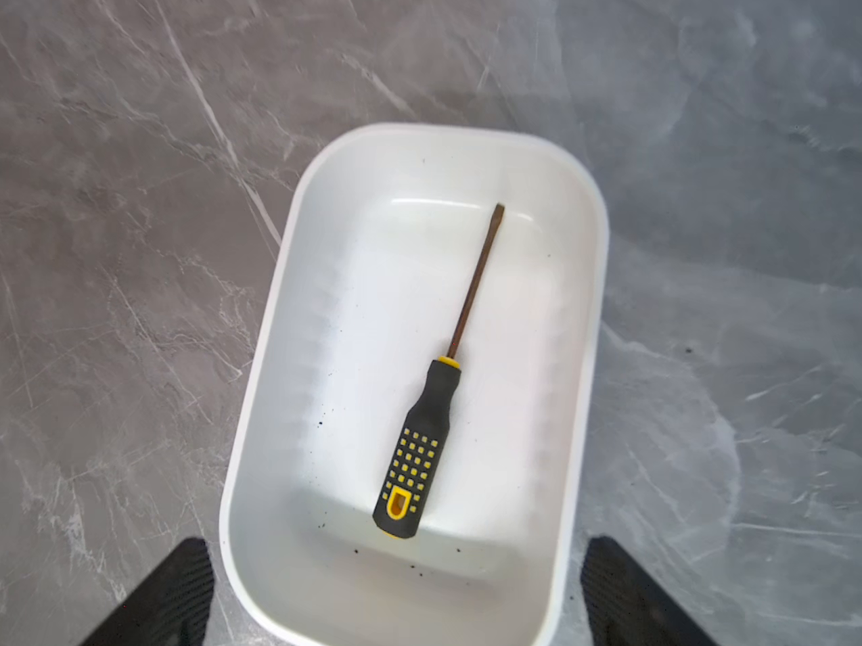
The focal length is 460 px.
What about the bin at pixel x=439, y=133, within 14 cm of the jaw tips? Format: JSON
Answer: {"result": false}
